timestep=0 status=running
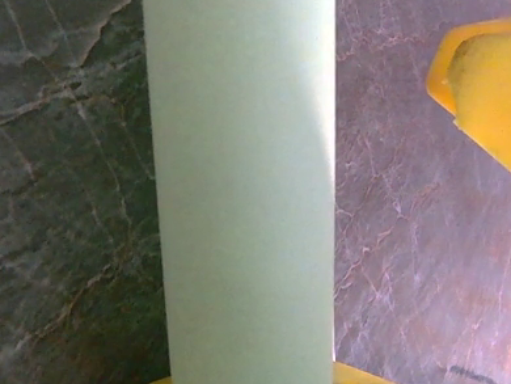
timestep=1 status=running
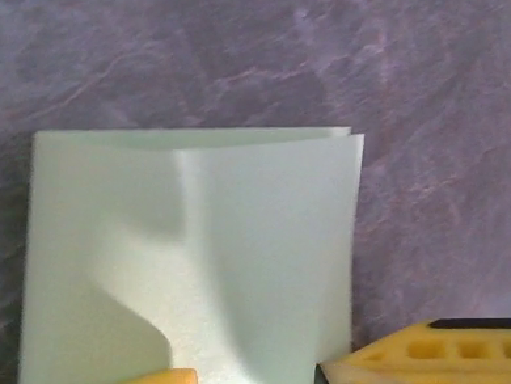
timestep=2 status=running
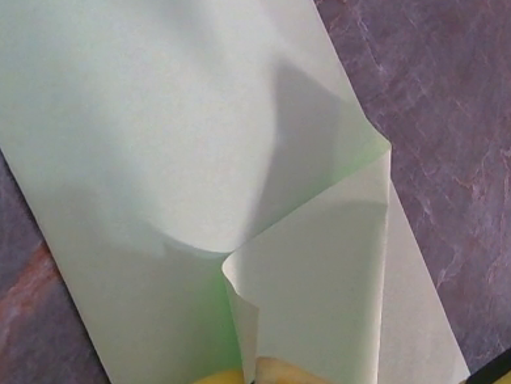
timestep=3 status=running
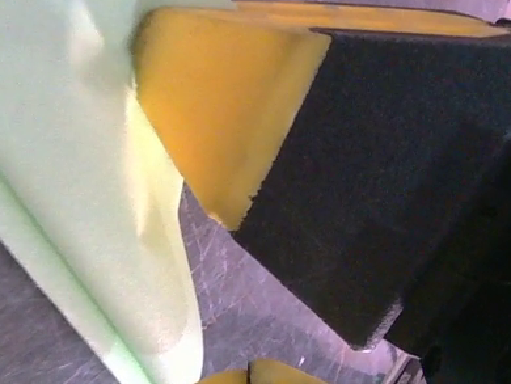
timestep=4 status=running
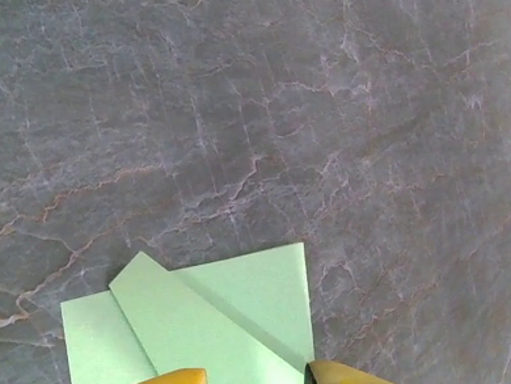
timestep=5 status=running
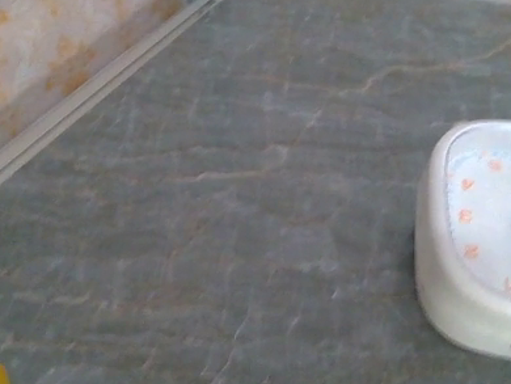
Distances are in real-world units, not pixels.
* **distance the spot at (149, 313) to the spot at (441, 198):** 12.3 cm
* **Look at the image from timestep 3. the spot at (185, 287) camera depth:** 12.5 cm
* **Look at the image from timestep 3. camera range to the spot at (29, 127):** 8.1 cm
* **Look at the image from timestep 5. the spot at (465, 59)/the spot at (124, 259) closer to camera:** The spot at (124, 259)
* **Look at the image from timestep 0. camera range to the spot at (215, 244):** 4.5 cm
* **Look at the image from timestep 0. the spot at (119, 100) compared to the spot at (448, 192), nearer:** The spot at (119, 100)
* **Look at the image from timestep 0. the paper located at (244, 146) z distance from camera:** 4.4 cm
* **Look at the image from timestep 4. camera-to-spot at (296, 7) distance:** 21.5 cm
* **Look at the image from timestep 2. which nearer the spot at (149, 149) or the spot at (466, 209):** The spot at (149, 149)
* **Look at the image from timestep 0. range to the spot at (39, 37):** 7.4 cm
